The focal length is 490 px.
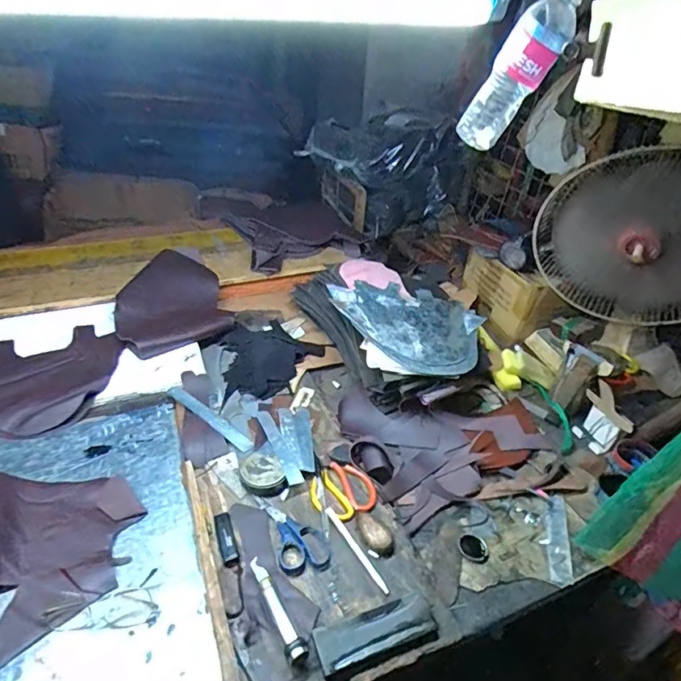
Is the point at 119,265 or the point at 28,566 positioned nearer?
the point at 28,566

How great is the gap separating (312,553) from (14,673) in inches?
13.97

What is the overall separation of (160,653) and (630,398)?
947 millimetres

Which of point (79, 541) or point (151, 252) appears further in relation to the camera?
point (151, 252)

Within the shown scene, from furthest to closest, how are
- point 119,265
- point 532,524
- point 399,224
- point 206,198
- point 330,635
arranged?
1. point 206,198
2. point 399,224
3. point 119,265
4. point 532,524
5. point 330,635

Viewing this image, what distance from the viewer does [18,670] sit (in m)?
0.535

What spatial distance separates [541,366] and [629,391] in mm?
174

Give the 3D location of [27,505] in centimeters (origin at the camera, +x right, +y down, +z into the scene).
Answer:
(-44.7, 23.6, 70.6)

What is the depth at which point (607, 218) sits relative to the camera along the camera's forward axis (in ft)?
2.992

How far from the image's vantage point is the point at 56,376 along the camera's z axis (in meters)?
0.916

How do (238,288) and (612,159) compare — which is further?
(238,288)

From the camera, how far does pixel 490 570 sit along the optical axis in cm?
70.2

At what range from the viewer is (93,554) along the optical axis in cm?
64.9

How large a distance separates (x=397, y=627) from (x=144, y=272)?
35.17 inches

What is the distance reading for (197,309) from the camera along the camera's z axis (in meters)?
1.115

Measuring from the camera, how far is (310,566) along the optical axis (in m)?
0.673

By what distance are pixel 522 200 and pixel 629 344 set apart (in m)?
0.584

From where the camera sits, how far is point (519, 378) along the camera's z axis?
103.0 cm

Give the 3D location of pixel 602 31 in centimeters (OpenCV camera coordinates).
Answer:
(27.7, -32.7, 52.4)

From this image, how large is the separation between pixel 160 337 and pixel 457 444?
61.8 centimetres

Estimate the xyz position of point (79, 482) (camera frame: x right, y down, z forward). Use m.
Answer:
(-0.398, 0.217, 0.754)

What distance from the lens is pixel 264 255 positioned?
1.248m

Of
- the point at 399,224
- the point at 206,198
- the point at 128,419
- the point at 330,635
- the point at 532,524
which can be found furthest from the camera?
the point at 206,198
